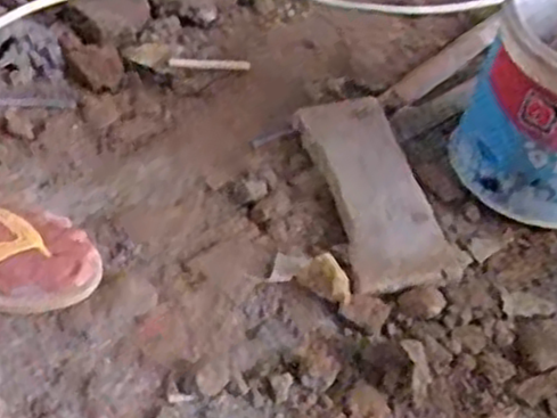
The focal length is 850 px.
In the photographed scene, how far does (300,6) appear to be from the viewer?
1172mm

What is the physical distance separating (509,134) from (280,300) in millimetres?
269

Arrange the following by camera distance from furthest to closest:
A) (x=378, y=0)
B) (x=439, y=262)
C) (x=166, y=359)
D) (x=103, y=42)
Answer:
(x=378, y=0), (x=103, y=42), (x=439, y=262), (x=166, y=359)

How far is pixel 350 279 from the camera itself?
745 millimetres

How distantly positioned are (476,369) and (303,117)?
0.370 metres

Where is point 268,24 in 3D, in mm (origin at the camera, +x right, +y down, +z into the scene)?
(-13, -245, 1147)

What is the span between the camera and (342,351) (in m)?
0.706

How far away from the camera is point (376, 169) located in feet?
2.872

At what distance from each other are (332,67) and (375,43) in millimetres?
90

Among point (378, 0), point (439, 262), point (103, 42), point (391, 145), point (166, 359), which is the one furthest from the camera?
point (378, 0)

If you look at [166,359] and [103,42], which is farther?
[103,42]

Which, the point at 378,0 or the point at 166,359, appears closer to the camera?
the point at 166,359

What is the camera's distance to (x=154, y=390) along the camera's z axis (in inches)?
26.10

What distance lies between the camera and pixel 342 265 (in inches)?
29.99

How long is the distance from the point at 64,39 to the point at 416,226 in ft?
1.678

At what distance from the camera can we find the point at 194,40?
1.101m

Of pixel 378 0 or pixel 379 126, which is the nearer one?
pixel 379 126

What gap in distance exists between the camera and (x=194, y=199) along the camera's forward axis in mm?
875

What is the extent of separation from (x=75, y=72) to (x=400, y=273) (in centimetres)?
48.7

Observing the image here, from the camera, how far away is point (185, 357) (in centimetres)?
68.7

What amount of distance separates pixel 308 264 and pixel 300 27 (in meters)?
0.469

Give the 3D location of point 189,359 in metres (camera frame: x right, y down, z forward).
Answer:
(-0.071, 0.121, 0.685)

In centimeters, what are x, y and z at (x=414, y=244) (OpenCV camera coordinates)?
(12.8, 3.3, 79.9)
